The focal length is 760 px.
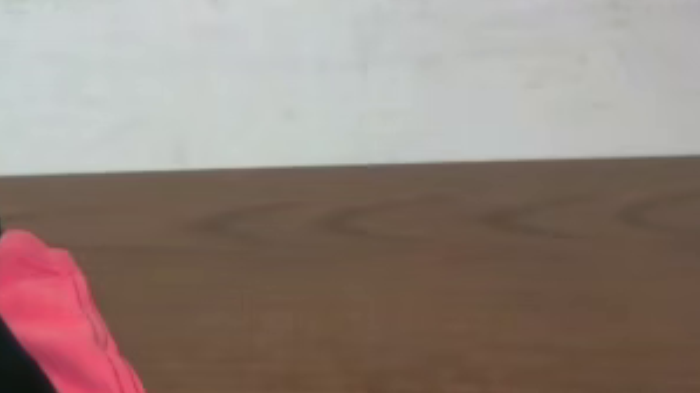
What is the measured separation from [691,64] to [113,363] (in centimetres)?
49.0

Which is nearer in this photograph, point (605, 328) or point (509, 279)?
point (605, 328)

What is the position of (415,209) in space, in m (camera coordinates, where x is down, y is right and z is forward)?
(0.010, 0.044, 0.558)

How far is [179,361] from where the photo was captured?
15.23 inches

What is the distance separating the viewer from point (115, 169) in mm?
606

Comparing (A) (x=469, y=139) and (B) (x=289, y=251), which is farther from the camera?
(A) (x=469, y=139)

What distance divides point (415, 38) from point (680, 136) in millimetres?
230

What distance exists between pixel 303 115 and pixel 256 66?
0.053 m

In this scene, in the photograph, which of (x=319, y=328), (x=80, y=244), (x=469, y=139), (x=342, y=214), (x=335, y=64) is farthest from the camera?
(x=469, y=139)

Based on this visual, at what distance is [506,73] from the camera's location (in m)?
0.614

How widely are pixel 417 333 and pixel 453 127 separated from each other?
0.811 ft

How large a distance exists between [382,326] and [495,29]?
0.895 ft

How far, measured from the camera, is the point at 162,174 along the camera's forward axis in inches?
23.83

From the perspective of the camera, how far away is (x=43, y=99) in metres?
0.575

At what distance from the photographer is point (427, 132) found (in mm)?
625

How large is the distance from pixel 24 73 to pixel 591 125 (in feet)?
1.448

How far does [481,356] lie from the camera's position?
405 mm

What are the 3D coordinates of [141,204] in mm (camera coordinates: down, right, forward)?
(6, -156, 556)

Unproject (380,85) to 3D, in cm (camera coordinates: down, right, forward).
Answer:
(-8.3, 2.0, 60.5)

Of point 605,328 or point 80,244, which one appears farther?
point 80,244

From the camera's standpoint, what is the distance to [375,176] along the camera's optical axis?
608 mm

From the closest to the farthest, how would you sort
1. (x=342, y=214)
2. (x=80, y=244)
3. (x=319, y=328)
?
(x=319, y=328) < (x=80, y=244) < (x=342, y=214)

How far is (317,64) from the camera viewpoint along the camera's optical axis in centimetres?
59.1
